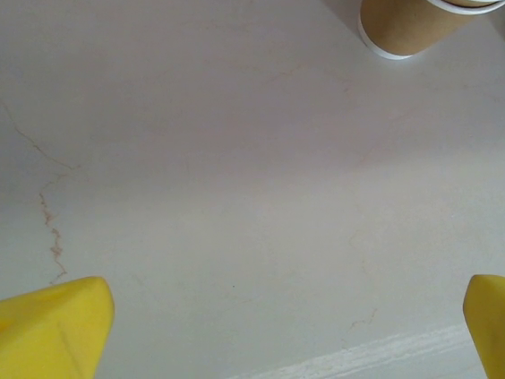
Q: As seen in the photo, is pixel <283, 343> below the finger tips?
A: yes
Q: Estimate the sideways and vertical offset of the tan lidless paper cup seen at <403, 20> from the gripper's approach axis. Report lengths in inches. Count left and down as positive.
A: [-3.0, -2.3]
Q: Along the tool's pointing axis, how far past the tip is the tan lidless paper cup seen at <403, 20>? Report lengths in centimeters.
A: 18.0
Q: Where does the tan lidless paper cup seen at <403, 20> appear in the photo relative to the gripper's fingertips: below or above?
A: above
